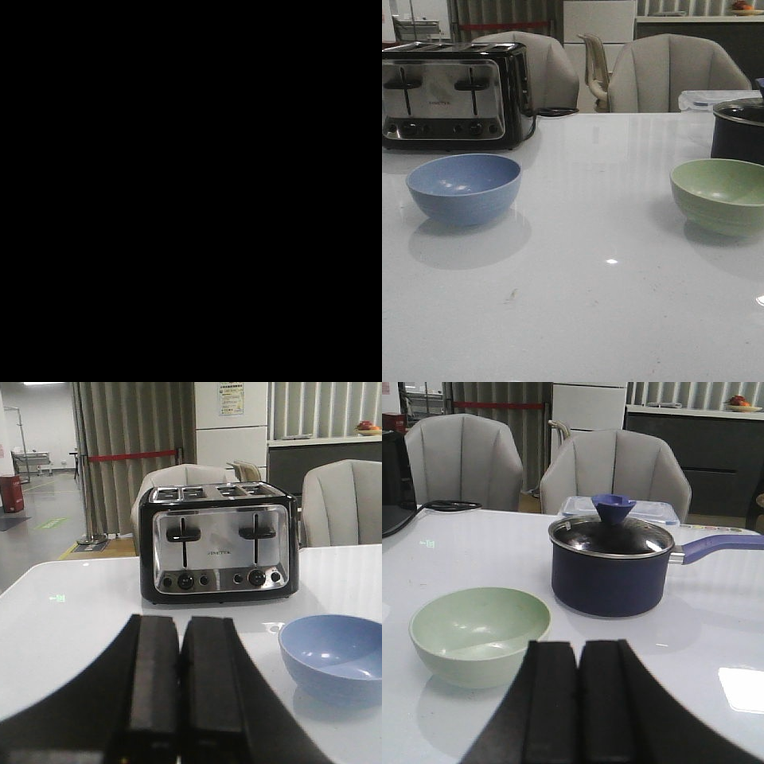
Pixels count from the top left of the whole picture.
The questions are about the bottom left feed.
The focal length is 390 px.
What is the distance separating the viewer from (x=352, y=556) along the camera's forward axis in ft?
2.89

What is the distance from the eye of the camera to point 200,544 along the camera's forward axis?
621 mm

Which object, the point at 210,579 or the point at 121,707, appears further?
the point at 210,579

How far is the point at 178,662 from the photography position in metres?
0.10

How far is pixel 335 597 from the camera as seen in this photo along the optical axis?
67.1 cm

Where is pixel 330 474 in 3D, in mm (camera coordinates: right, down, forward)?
(490, -346, 1375)

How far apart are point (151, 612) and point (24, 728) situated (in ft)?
1.87

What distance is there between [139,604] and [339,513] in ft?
3.18

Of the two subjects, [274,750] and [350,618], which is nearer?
[274,750]

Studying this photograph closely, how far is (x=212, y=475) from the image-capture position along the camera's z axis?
1535mm

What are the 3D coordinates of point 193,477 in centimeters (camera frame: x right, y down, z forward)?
(0.8, -38.5, 154.9)

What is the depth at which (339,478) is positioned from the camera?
1387mm

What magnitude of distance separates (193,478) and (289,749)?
153.3 centimetres

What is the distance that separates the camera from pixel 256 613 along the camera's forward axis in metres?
0.62

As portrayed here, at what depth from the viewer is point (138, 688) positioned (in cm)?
8.6

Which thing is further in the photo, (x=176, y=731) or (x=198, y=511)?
(x=198, y=511)

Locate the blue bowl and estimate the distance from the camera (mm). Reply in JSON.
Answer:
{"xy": [347, 657], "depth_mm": 470}

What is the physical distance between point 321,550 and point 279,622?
1.316 ft
